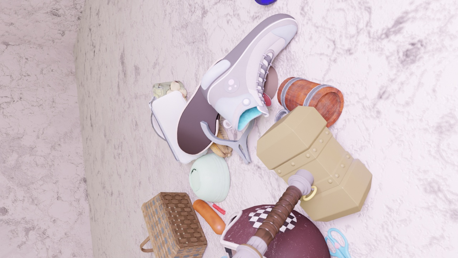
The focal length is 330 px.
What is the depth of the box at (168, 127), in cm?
96.8
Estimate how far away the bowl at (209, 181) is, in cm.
96.3
